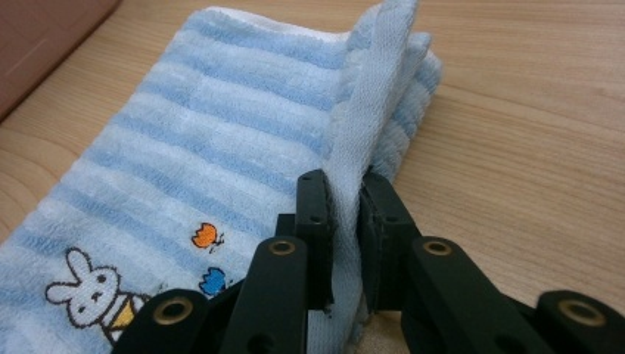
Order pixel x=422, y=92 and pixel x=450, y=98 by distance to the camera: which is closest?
Going with pixel x=422, y=92.
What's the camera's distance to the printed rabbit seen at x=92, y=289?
Close to 10.7 cm.
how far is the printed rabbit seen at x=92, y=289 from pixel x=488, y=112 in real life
Estimated: 15.8 cm.
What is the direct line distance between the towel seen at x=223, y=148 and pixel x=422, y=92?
Roughly 7.4 cm in a straight line.
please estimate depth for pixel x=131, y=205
The depth is 11.8 cm.
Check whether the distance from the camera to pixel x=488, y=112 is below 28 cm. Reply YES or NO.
YES
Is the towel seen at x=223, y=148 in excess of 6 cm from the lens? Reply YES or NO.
YES
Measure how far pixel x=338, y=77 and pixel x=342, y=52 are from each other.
1.1 cm or so.
